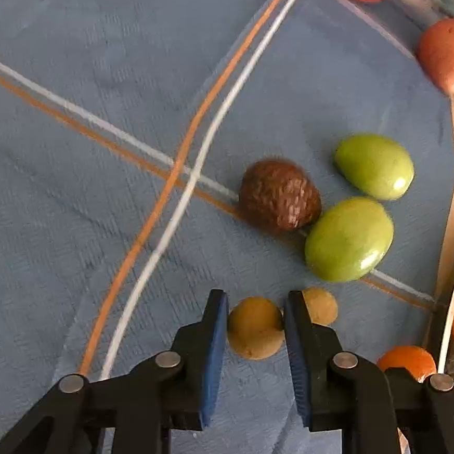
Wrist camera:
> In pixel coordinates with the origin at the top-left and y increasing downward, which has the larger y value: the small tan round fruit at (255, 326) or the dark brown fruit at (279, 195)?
the small tan round fruit
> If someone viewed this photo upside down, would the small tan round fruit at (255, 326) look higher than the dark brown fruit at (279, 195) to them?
yes
